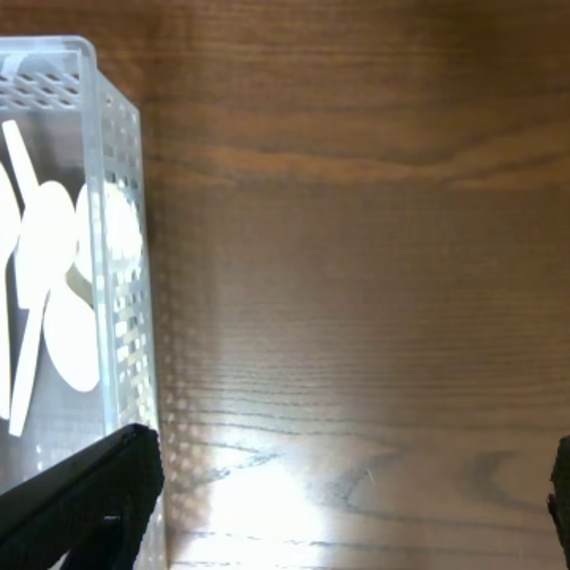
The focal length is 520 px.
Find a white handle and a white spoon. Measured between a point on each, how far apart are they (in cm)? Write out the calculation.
White handle: at (32, 333), depth ≈ 32.4 cm
White spoon: at (46, 250), depth ≈ 31.6 cm
Offset in the image plane ≈ 5.4 cm
Depth offset = 32.4 − 31.6 = 0.8 cm
Straight-line distance = √(offset in the image plane² + depth offset²) = √(5.4² + 0.8²) = 5.5 cm
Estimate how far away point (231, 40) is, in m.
0.326
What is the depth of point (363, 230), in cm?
34.0
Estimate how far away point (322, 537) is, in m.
0.356
